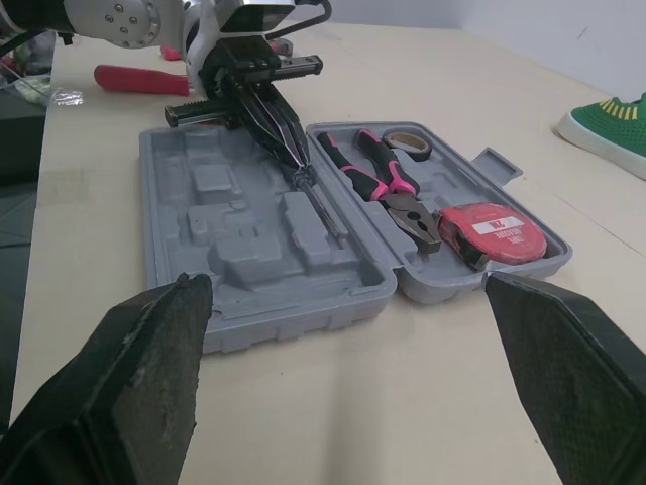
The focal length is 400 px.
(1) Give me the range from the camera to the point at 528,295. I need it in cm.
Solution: 8.1 centimetres
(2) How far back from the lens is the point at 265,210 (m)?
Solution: 0.248 metres
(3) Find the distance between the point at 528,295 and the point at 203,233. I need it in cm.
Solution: 17.6 centimetres
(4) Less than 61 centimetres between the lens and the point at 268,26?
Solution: Yes
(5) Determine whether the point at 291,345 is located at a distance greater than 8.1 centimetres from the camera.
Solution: Yes
